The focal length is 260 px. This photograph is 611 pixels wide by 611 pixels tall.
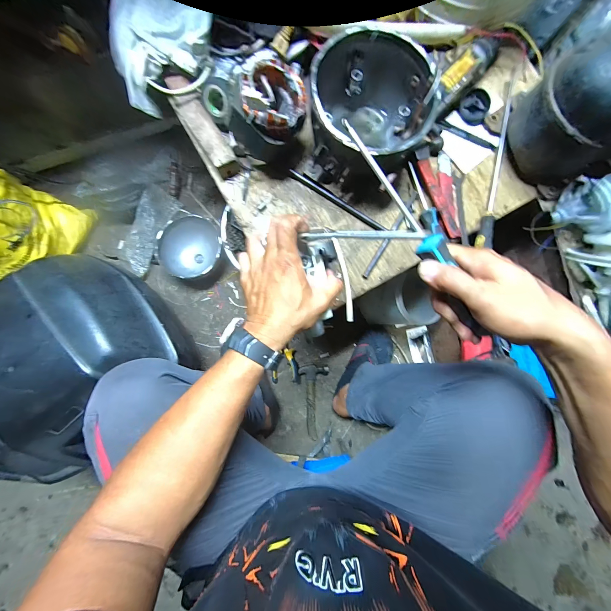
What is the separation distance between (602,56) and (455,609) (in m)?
0.618

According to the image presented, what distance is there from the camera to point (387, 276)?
18.38 inches

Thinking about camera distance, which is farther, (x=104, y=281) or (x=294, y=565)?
(x=104, y=281)

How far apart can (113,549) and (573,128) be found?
71.5 cm

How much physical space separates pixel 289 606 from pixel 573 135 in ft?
2.076

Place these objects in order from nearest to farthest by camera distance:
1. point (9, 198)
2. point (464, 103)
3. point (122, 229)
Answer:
point (464, 103)
point (9, 198)
point (122, 229)

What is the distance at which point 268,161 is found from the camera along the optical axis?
0.473m

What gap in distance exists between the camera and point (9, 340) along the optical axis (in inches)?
17.25

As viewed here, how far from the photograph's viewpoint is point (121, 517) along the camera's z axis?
0.227 metres

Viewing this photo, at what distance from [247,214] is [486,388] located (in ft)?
1.494

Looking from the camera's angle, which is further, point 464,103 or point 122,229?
point 122,229

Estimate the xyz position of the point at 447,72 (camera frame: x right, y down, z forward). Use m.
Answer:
(0.244, -0.400, 0.448)

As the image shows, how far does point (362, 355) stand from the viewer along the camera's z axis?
28.39 inches

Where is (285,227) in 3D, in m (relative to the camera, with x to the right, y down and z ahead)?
(-0.022, -0.083, 0.282)

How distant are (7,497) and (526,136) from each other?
4.678 feet

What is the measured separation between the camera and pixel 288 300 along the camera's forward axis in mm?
292

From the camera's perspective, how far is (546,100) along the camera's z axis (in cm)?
39.0

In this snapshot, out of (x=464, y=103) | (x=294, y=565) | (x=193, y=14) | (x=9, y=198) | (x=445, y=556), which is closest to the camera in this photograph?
(x=294, y=565)

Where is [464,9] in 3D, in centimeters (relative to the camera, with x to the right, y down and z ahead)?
(27.9, -51.9, 45.9)

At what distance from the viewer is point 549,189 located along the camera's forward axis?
485mm

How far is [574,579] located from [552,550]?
3.76 inches

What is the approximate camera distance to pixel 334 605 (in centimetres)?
19.0
